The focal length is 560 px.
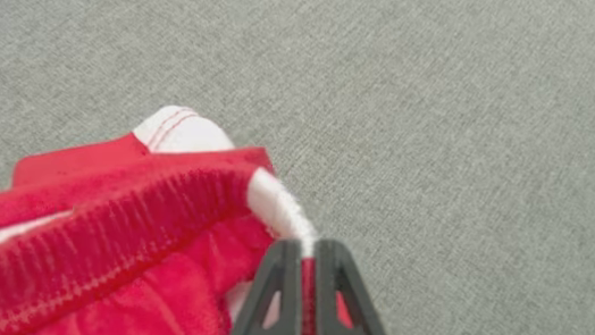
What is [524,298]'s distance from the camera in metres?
0.201

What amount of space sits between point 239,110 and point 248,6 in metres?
0.061

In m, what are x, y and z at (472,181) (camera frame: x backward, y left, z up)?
(-0.223, -0.070, -0.006)

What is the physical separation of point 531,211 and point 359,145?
7.5cm

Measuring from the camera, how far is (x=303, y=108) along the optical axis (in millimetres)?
223

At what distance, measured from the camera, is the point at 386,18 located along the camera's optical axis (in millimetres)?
263

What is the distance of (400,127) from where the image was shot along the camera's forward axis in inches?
8.98

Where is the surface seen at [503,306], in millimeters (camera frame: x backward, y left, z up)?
(-197, -74, -50)

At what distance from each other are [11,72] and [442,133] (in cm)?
16.9

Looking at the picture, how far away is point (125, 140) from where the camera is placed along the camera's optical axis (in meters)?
0.192

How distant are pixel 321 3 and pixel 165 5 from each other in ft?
0.228

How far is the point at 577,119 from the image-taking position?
0.844ft

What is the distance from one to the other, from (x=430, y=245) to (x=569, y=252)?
0.062m

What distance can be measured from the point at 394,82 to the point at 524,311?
0.106 m

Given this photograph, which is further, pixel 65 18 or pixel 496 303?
pixel 65 18

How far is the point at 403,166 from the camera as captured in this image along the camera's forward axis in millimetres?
218

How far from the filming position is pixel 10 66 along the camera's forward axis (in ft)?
0.695

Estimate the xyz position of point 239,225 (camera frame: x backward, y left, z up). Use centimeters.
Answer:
(-14.2, 1.5, -1.5)

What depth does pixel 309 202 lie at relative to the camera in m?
0.198
